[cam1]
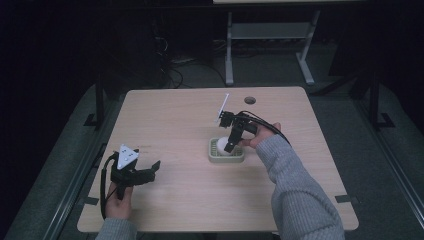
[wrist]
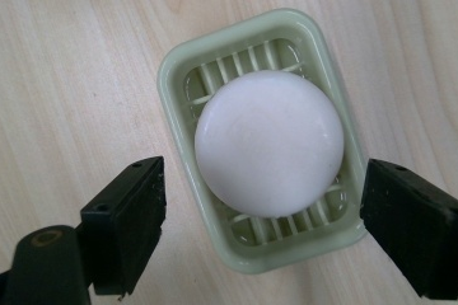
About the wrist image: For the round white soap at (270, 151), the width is 6 cm.
